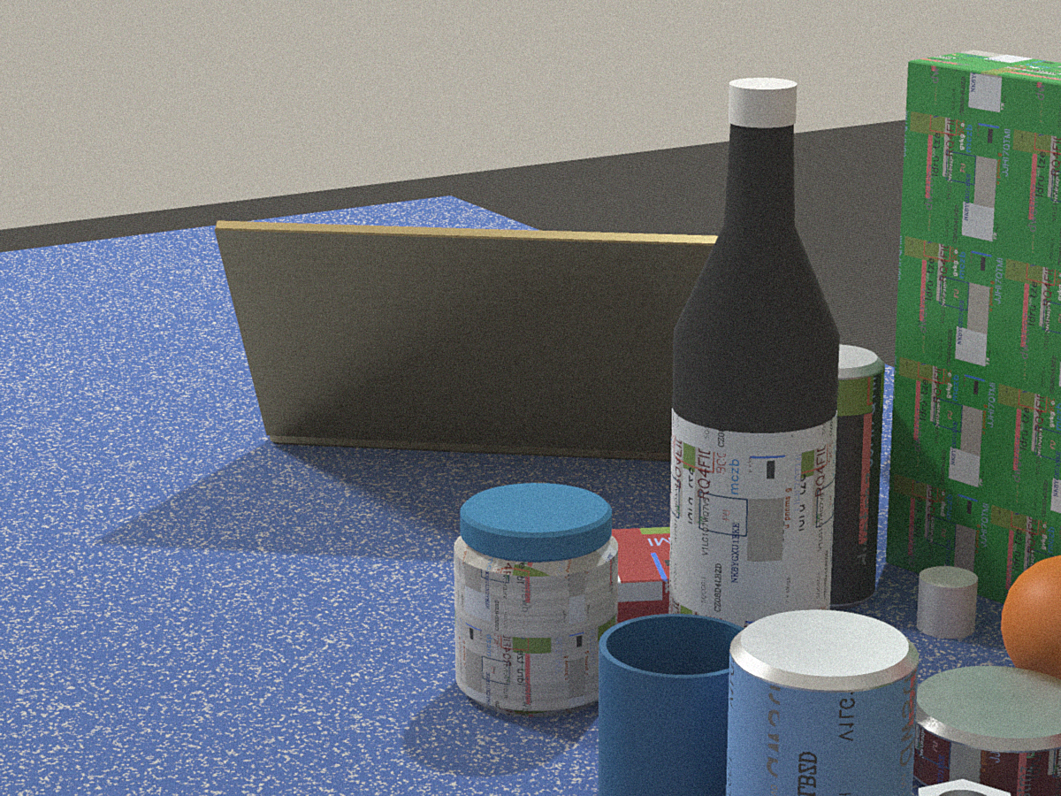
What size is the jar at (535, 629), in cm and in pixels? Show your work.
True size: about 11.5 cm
Edge pixels: (535, 483), (535, 716)
Size in the image = 716 - 483 = 233 px
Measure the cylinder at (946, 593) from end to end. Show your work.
True size: about 3.7 cm
Edge pixels: (945, 638), (948, 567)
Size in the image = sqrt((948 - 945)^2 + (638 - 567)^2) = 71 px
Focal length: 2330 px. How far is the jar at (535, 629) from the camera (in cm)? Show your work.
Depth = focal length * true size / size in the image = 2330 * 11.5 / 233 = 115.0 cm
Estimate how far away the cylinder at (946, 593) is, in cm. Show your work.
Depth = focal length * true size / size in the image = 2330 * 3.7 / 71 = 121.4 cm
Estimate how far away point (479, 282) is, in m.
1.368
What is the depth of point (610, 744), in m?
0.988
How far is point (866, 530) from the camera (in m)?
1.225
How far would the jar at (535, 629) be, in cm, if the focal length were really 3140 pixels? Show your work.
Depth = focal length * true size / size in the image = 3140 * 11.5 / 233 = 155.0 cm
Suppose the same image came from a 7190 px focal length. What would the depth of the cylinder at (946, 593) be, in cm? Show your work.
Depth = focal length * true size / size in the image = 7190 * 3.7 / 71 = 374.7 cm
